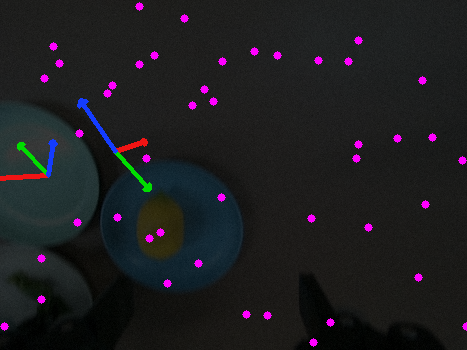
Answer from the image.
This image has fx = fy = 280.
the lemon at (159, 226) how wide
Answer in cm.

5.9

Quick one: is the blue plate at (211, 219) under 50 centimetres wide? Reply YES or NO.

YES

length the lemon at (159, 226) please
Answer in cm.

9.0

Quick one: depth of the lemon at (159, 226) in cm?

34.9

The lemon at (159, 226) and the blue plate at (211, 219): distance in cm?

7.9

